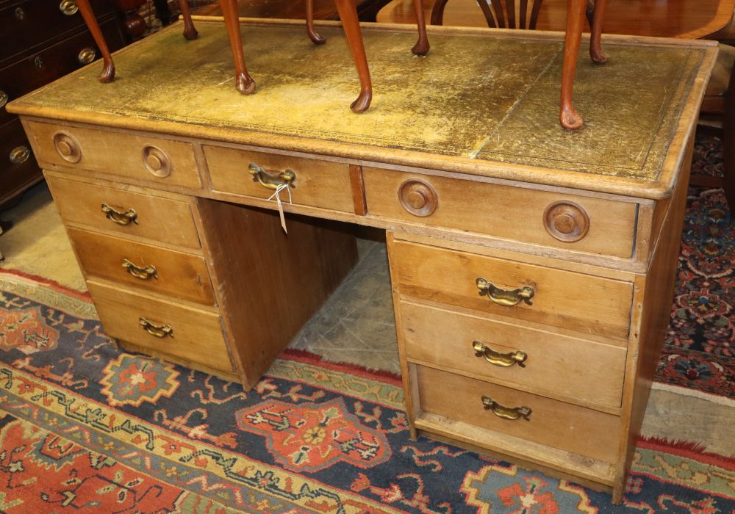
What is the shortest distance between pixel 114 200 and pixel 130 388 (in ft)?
2.18

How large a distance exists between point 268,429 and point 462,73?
113 centimetres

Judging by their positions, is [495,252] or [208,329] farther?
[208,329]

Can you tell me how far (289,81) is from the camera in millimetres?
1842

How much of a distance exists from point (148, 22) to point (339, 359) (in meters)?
3.67

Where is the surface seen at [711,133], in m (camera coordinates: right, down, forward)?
(1.36, -0.49, 2.82)

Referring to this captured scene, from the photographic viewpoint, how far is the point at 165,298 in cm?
213

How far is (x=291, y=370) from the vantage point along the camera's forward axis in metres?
2.31

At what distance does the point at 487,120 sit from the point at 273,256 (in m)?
0.95

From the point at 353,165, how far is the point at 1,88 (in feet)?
6.95

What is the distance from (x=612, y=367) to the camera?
4.97 ft

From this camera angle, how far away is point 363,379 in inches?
88.0

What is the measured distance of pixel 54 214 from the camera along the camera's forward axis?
3.31 metres

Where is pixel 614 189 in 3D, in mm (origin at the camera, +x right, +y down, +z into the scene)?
(429, -117, 1249)

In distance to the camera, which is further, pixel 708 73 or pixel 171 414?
pixel 171 414

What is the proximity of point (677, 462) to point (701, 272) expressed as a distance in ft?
2.90

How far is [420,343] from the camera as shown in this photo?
175 centimetres

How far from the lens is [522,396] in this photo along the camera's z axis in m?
1.75

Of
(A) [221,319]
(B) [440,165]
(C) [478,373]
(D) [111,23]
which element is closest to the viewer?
(B) [440,165]

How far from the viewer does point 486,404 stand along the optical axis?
5.93ft

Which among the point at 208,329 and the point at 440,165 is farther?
the point at 208,329

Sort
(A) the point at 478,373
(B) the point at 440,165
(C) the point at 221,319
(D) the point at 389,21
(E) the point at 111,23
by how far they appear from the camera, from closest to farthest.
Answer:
(B) the point at 440,165 → (A) the point at 478,373 → (C) the point at 221,319 → (D) the point at 389,21 → (E) the point at 111,23

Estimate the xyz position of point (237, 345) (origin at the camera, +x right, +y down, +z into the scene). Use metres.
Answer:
(-0.38, 0.26, 2.13)
